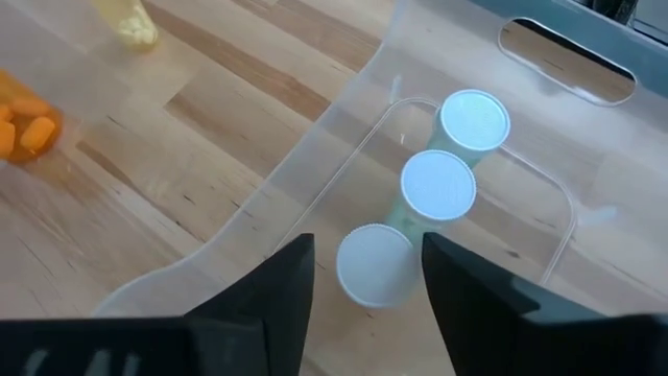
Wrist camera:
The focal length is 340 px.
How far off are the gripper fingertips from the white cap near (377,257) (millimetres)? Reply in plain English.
The gap between the jaw tips and the white cap near (377,257) is about 13 millimetres.

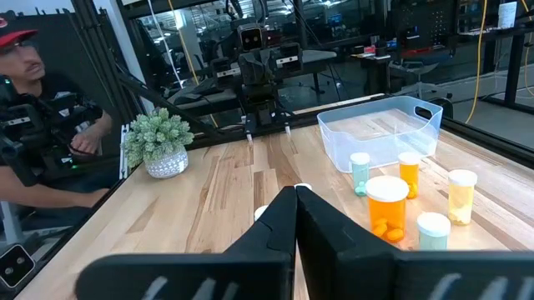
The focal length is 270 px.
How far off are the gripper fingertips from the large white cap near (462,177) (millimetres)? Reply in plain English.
The gap between the jaw tips and the large white cap near (462,177) is about 270 millimetres.

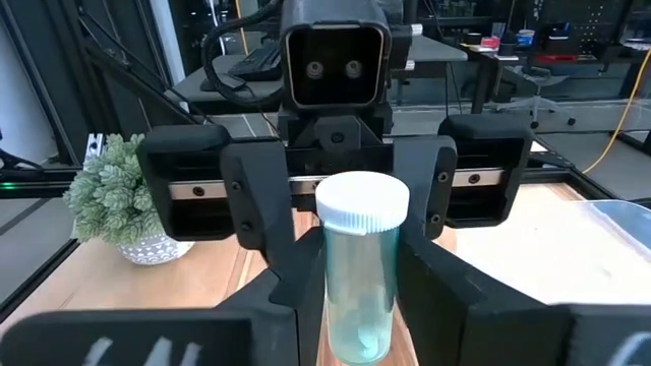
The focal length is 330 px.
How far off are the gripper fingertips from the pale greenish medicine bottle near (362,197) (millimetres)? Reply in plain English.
The gap between the jaw tips and the pale greenish medicine bottle near (362,197) is about 20 millimetres.

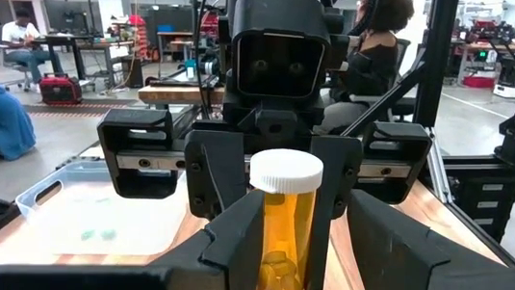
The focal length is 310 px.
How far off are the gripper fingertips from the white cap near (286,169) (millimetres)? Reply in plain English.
The gap between the jaw tips and the white cap near (286,169) is about 18 millimetres.

